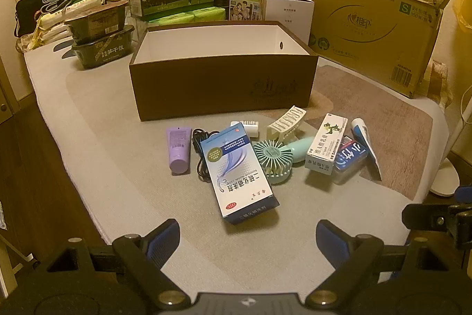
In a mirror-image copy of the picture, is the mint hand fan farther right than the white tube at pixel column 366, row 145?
yes
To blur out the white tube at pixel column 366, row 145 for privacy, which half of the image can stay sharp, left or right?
left
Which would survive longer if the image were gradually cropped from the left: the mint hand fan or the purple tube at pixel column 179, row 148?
the mint hand fan
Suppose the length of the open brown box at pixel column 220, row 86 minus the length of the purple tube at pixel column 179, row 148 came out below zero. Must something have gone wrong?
yes
